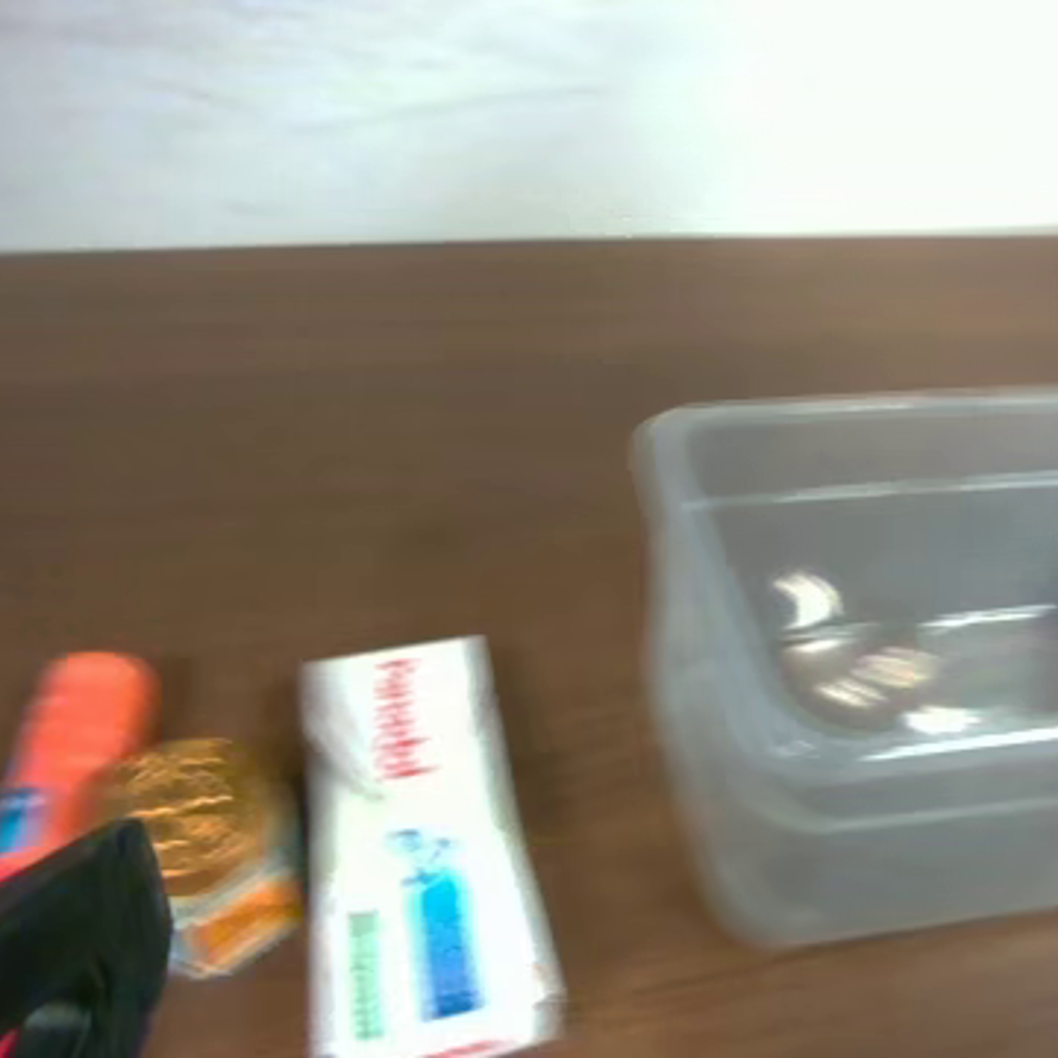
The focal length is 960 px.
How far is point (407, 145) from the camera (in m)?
0.570
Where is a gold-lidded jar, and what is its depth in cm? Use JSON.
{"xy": [210, 806], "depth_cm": 22.8}
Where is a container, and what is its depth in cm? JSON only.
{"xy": [962, 527], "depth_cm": 33.7}
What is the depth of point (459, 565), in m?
0.375
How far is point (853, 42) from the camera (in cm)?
59.6
